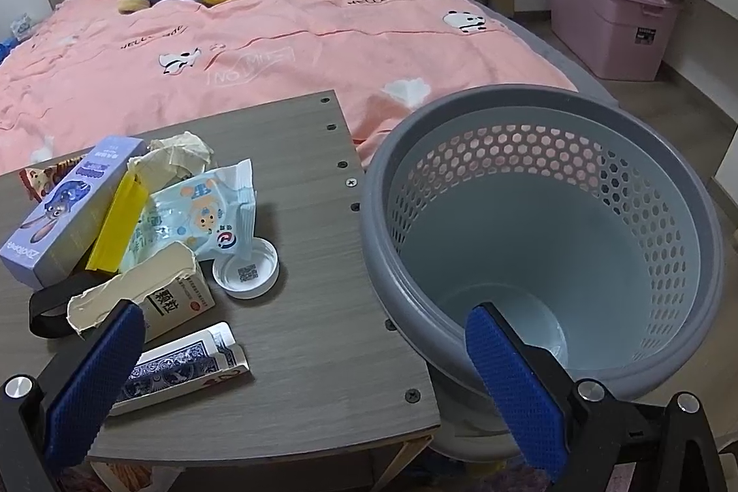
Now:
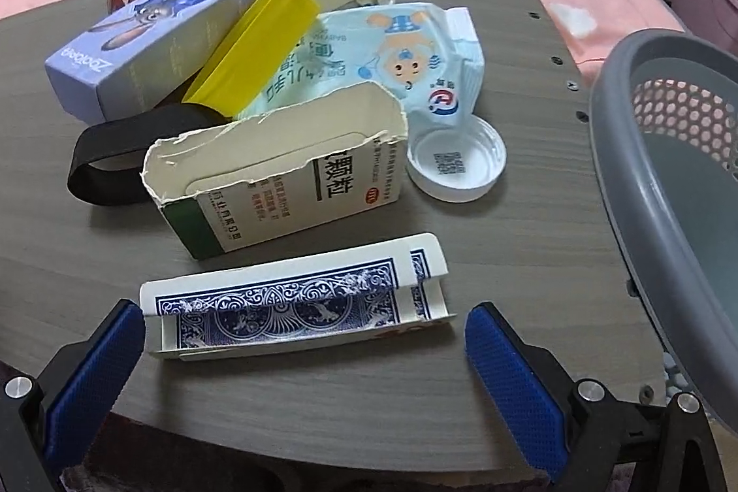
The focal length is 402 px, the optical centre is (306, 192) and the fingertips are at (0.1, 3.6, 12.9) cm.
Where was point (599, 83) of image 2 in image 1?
[365, 181]
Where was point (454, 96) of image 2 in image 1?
[233, 234]
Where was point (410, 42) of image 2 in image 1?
[206, 202]
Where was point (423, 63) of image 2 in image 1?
[215, 215]
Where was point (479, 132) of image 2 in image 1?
[265, 248]
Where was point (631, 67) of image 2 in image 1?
[392, 158]
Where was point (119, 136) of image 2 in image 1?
[54, 296]
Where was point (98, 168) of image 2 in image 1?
[47, 316]
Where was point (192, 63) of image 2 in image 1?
[88, 239]
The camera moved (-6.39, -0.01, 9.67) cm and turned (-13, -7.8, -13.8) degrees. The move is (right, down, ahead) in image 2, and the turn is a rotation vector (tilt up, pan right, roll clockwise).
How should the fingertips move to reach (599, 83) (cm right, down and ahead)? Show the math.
In image 1: (365, 181)
Lens distortion: too large to triangulate
Estimated depth ~ 15.6 cm
Right of the camera ~ 14.7 cm
Down from the camera ~ -5.4 cm
From the fingertips = (right, down, depth) - fingertips = (14.7, -5.4, 15.6) - (0.1, 3.6, 12.9) = (14.6, -9.0, 2.7) cm
Between the fingers? no
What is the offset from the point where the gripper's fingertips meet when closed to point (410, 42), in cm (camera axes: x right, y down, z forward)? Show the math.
In image 1: (206, 202)
Lens distortion: too large to triangulate
Estimated depth ~ 15.1 cm
Right of the camera ~ 4.2 cm
Down from the camera ~ -6.1 cm
From the fingertips = (right, down, depth) - fingertips = (4.2, -6.1, 15.1) - (0.1, 3.6, 12.9) = (4.1, -9.7, 2.2) cm
Between the fingers? no
